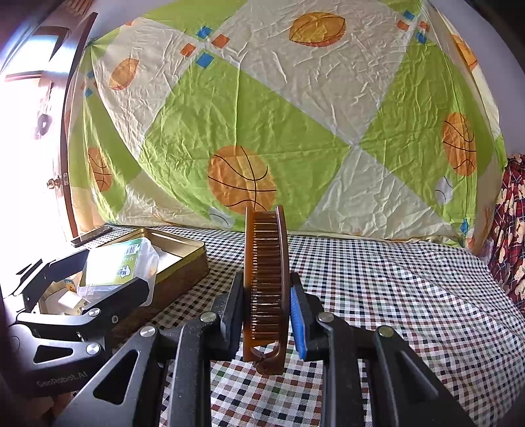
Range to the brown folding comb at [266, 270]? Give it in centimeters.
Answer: approximately 10.7 centimeters
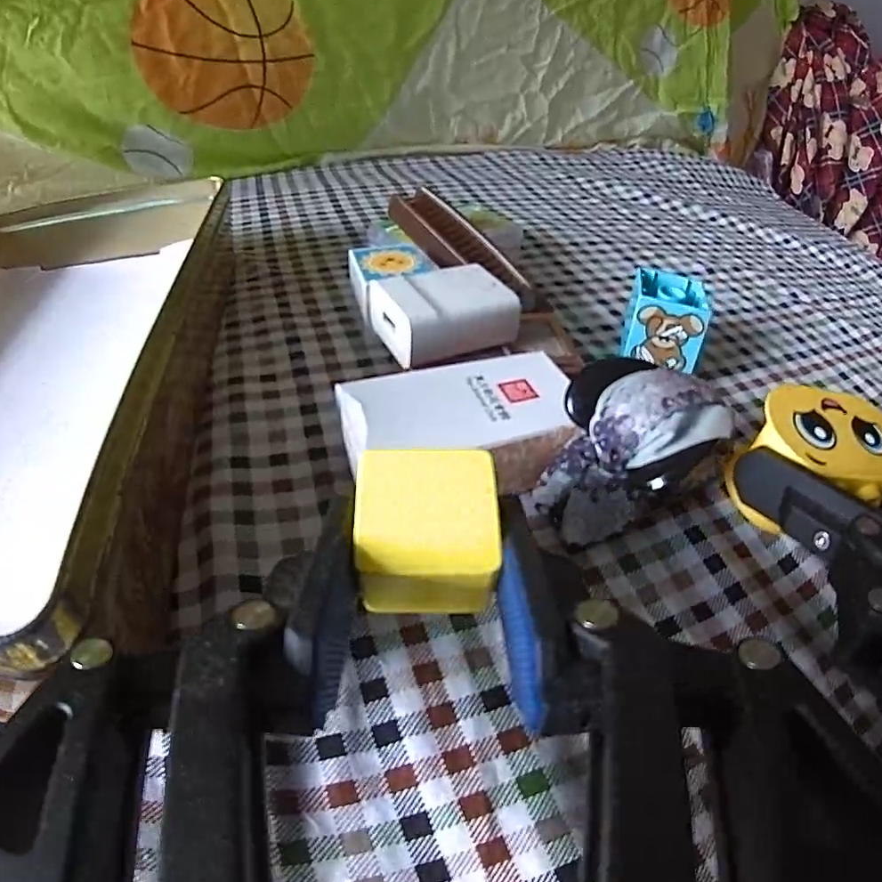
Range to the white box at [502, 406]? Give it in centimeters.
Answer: approximately 16.8 centimeters
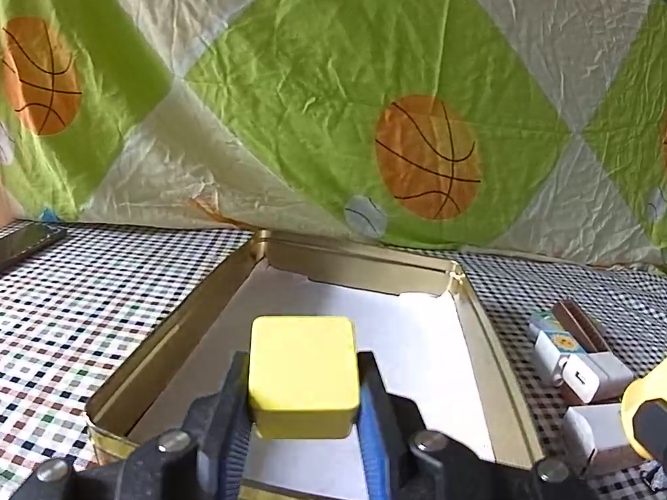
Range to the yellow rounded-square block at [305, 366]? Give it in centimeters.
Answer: approximately 10.5 centimeters
